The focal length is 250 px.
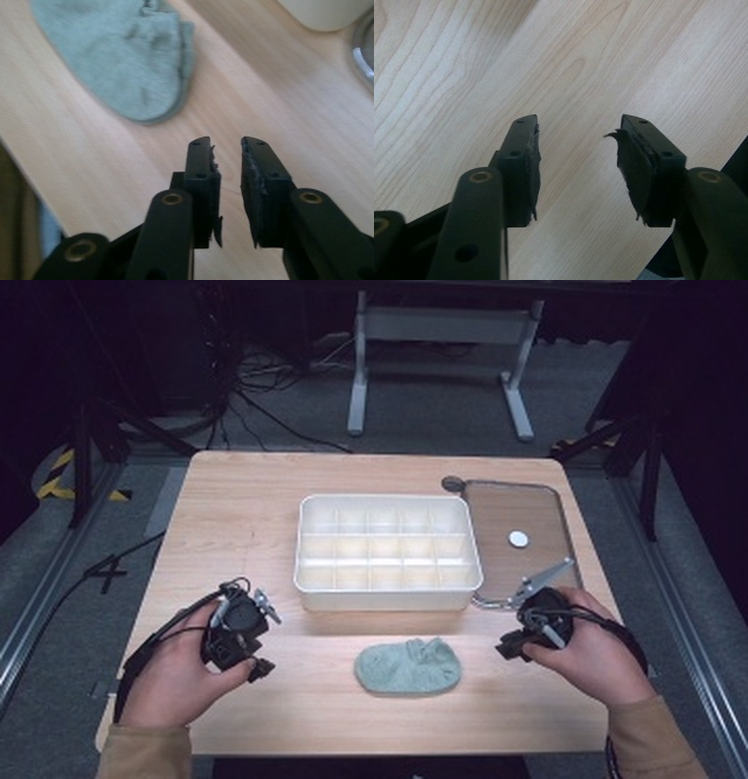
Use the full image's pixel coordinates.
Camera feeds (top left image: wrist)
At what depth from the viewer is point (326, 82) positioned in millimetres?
160

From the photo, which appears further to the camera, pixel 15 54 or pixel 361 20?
pixel 15 54

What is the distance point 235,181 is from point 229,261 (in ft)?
0.170

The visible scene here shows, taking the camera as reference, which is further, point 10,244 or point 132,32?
point 10,244

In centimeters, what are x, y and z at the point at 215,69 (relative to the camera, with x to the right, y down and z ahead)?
(2.0, -4.9, 17.6)

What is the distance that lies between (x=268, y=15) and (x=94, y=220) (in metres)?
0.188

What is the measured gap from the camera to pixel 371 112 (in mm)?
152

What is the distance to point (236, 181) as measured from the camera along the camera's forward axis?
16.6 centimetres

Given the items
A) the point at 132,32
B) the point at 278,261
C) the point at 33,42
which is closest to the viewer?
the point at 278,261

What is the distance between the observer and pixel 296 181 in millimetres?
158

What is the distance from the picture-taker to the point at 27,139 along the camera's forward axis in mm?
201

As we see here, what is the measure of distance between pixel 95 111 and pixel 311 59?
0.513ft

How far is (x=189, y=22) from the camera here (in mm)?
183

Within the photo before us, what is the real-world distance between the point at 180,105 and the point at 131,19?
7.3 centimetres

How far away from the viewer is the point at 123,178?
182 mm

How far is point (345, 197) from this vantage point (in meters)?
0.151

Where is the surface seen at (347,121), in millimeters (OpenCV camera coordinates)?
(103, -12, 155)

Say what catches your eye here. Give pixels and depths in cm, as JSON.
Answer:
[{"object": "sock", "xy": [121, 57], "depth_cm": 18.6}]
